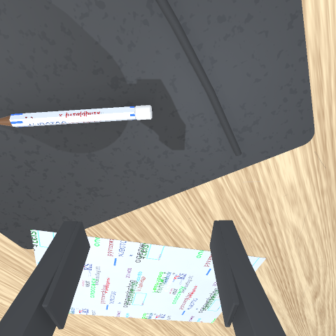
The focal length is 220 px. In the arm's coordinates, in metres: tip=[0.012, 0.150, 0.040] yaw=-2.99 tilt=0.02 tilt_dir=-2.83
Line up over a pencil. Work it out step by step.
Pencil: pixel (76, 116)
Spot straight below the gripper: (153, 157)
Error right in the picture ≈ -0.055 m
Error up in the picture ≈ 0.043 m
Picture right, in the arm's axes = (cos(yaw), sin(yaw)) = (cos(-2.99), sin(-2.99)) = (-0.989, -0.151)
Picture up, in the arm's axes = (-sin(yaw), cos(yaw)) = (0.151, -0.989)
Move = error right × picture right + error up × picture up = -0.055 × (-0.989, -0.151) + 0.043 × (0.151, -0.989) = (0.061, -0.034) m
Goal = tip + move = (0.012, 0.150) + (0.061, -0.034) = (0.073, 0.116) m
Length of the move = √(0.061² + (-0.034)²) = 0.070 m
Lined up already (within 0.02 m)? 0.070 ≥ 0.02, so no
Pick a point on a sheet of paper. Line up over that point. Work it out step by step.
Sheet of paper: pixel (143, 280)
Spot straight below the gripper: (153, 157)
Error right in the picture ≈ -0.022 m
Error up in the picture ≈ -0.209 m
Picture right, in the arm's axes = (cos(yaw), sin(yaw)) = (cos(-2.99), sin(-2.99)) = (-0.989, -0.151)
Picture up, in the arm's axes = (-sin(yaw), cos(yaw)) = (0.151, -0.989)
Move = error right × picture right + error up × picture up = -0.022 × (-0.989, -0.151) + (-0.209) × (0.151, -0.989) = (-0.010, 0.210) m
Goal = tip + move = (0.012, 0.150) + (-0.010, 0.210) = (0.002, 0.360) m
Length of the move = √((-0.010)² + 0.210²) = 0.210 m
Lined up already (within 0.02 m)? 0.210 ≥ 0.02, so no
